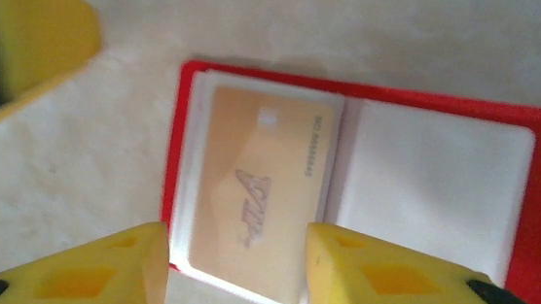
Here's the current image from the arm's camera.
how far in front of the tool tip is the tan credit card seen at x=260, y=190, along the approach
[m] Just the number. 0.066
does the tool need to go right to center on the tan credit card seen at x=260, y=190 yes
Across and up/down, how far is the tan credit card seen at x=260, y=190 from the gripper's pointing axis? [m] 0.011 right, 0.038 down
